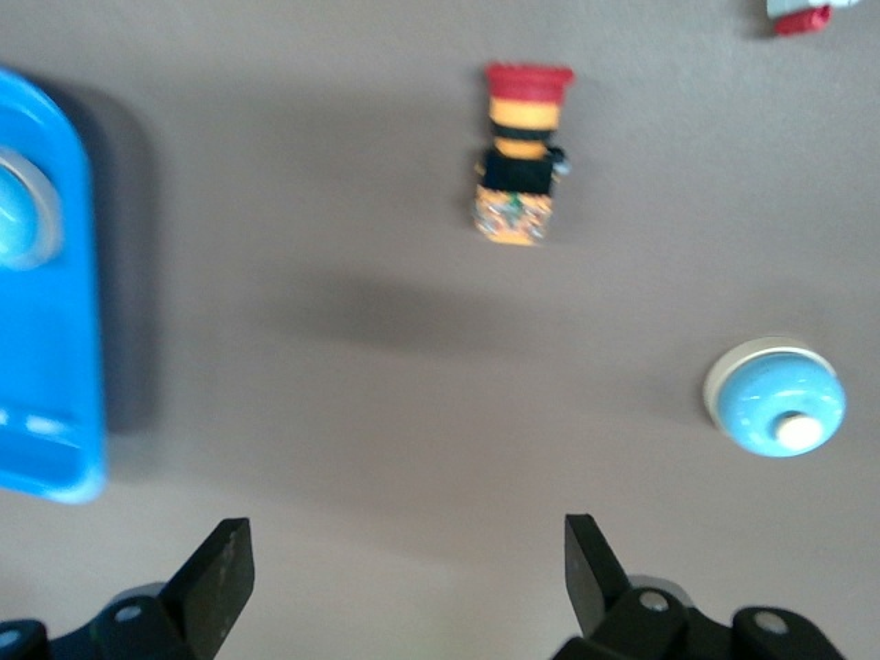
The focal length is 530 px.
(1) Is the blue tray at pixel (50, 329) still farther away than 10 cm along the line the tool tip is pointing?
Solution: yes
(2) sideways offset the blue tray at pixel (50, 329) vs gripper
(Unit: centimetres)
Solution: 23.3 cm to the left
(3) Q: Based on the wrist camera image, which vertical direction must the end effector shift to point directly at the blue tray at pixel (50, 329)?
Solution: up
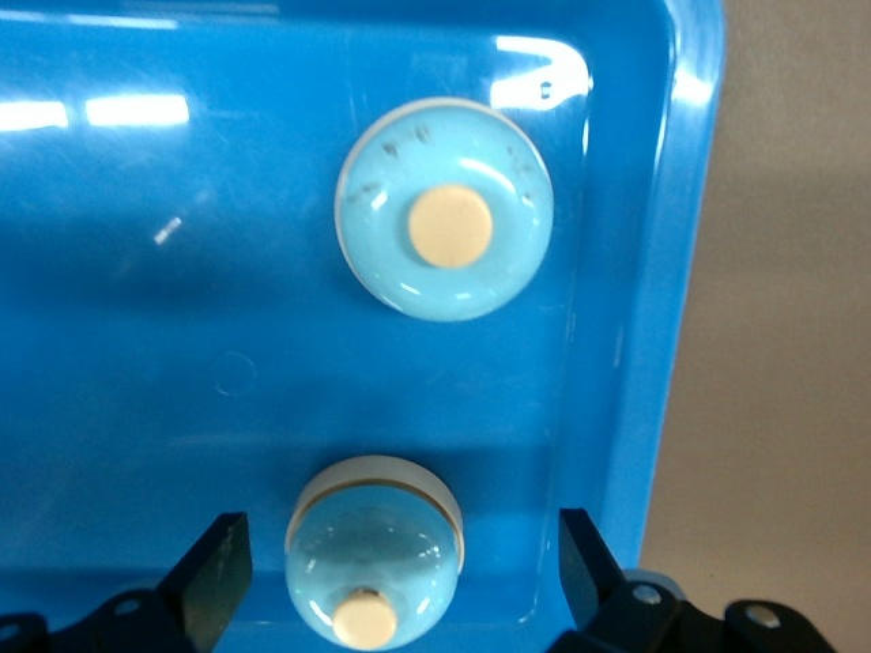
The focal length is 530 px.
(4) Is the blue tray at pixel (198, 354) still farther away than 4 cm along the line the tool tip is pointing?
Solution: no
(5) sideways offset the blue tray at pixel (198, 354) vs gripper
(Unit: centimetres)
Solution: 7.1 cm to the left
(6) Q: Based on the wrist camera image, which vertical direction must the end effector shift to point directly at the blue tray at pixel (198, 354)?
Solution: up
